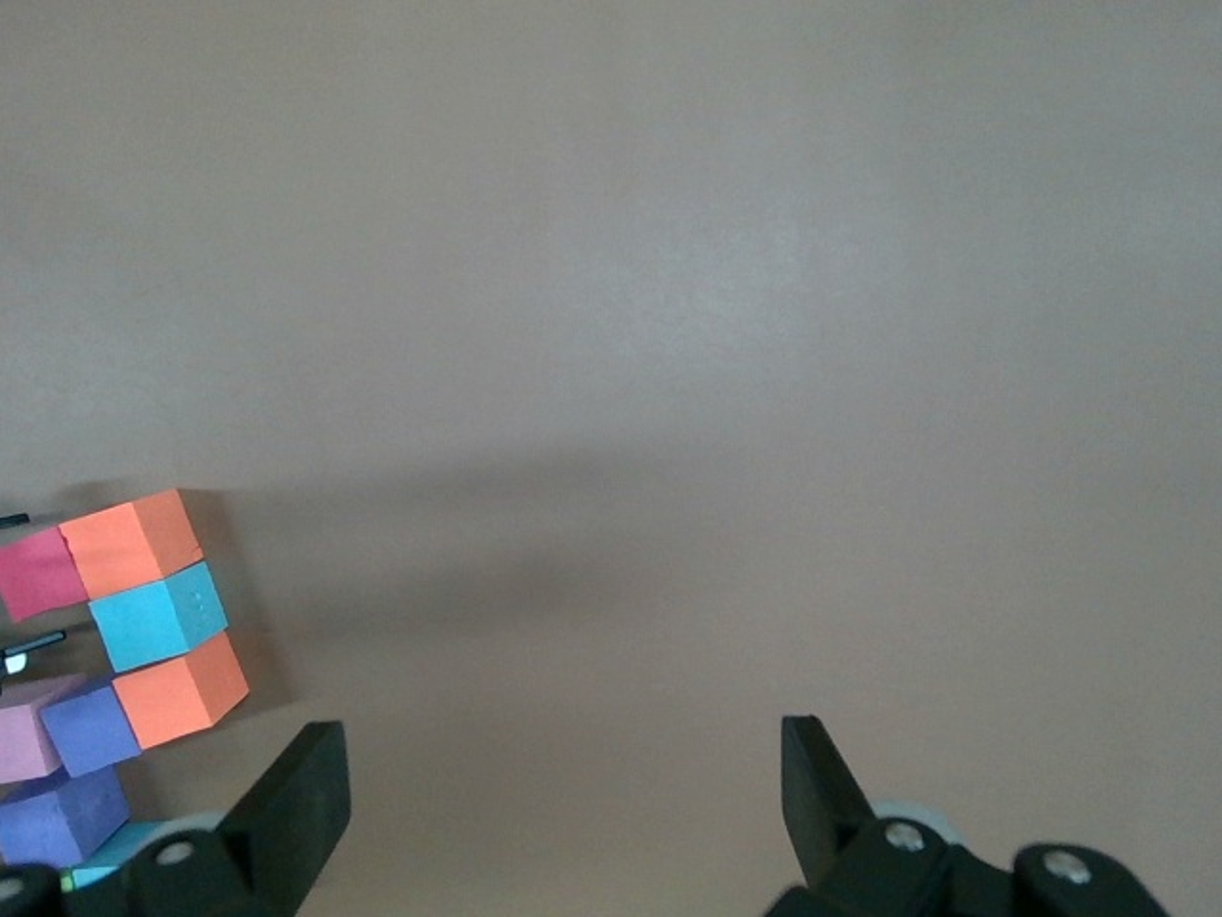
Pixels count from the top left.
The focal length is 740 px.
### Would the light-blue block at column 155, row 621 be narrow enough to fit between fingers spread 0.026 metres apart?
no

### To be placed on the blue block at column 58, row 820, does the light-blue block at column 155, row 621 have to go down or up in the frame?
down

### Is the cube at column 86, row 725 more than 0.1 metres wide from edge to edge?
no

